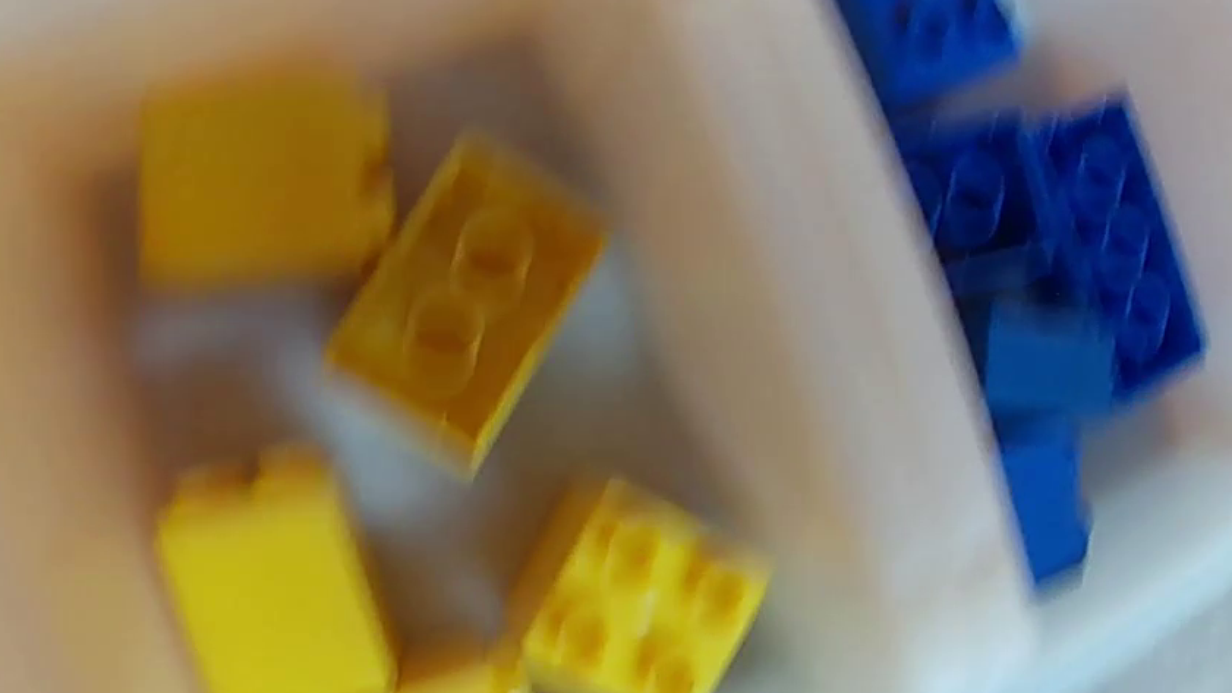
Which way, left or right, is the correct direction to pan the camera to centre the yellow square brick seen at x=261, y=554? left
If the image is revealed gradually from the bottom up, which of the yellow square brick seen at x=261, y=554 or the yellow lego seen at x=463, y=305 appears last? the yellow lego
If air were blown at the yellow square brick seen at x=261, y=554 from the outside inward toward the photo's middle, which way would the yellow square brick seen at x=261, y=554 be pushed, left or right? right
